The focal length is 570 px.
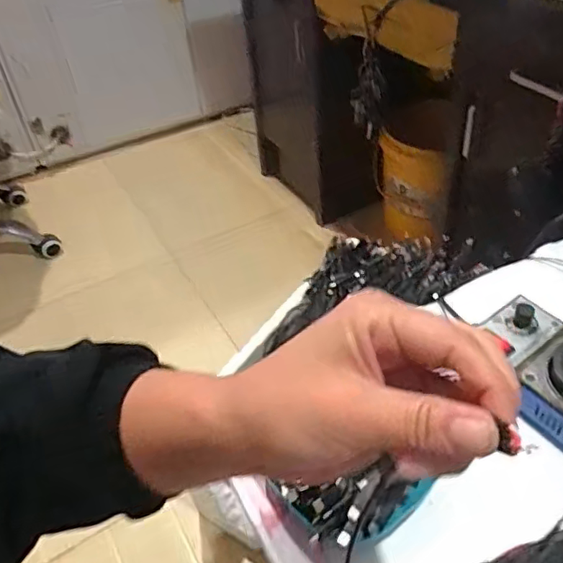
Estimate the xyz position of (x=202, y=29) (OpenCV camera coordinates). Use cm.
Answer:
(-24.8, -81.0, 177.5)

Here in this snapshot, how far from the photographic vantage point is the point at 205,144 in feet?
6.099

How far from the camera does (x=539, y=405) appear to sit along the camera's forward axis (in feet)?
1.529

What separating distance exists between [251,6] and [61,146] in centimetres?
72.0

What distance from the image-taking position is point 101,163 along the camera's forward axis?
1.752 metres

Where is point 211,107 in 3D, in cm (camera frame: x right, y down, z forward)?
(-25.5, -65.4, 209.4)

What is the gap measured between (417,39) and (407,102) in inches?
12.23

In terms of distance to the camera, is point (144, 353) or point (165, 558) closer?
point (144, 353)

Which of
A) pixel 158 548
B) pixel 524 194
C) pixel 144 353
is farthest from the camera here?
pixel 158 548

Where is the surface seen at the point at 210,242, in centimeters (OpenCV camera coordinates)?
(-18.4, -11.2, 154.6)

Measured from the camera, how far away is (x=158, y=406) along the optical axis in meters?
0.282

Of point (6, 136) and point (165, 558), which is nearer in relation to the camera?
point (165, 558)

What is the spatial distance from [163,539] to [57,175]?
1075 mm

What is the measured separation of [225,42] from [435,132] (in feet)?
3.055

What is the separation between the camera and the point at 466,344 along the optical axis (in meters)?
0.220

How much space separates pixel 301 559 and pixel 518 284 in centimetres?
37.5

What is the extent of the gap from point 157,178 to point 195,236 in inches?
16.71

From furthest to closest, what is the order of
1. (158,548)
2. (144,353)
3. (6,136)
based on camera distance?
(6,136), (158,548), (144,353)

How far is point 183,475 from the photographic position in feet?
0.977

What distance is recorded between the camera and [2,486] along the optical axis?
0.324 metres

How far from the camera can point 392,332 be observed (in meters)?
0.231

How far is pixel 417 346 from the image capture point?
226mm
